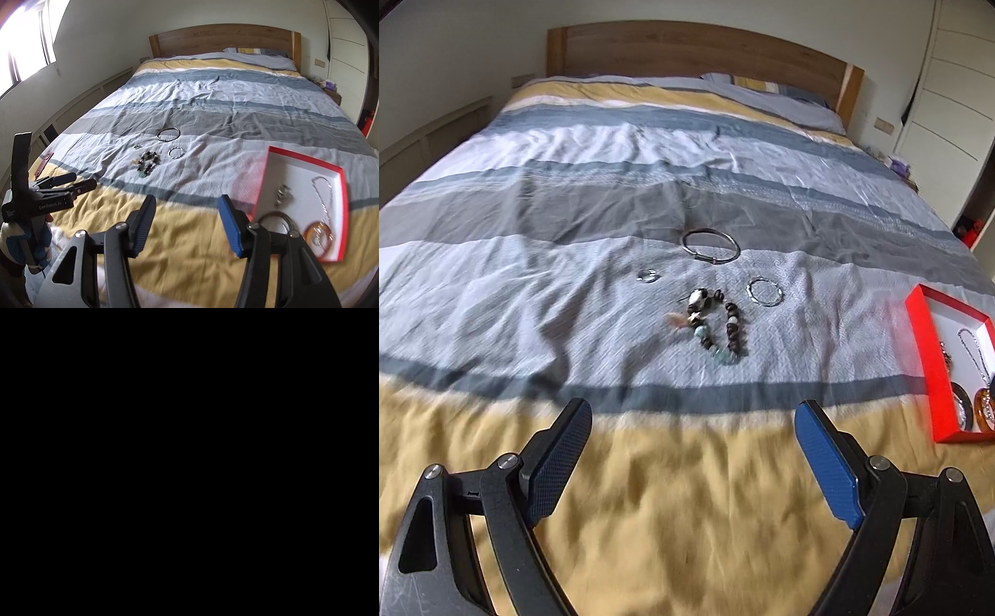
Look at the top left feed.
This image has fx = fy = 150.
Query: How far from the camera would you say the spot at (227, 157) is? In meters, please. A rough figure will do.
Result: 0.33 meters
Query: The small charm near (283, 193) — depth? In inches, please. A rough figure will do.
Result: 9 inches
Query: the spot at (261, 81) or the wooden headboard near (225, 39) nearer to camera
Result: the spot at (261, 81)
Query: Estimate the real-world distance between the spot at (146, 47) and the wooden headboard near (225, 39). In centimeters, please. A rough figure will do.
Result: 105 centimeters
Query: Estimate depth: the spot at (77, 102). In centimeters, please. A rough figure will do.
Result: 114 centimeters
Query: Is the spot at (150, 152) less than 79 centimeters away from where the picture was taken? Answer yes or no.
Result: yes
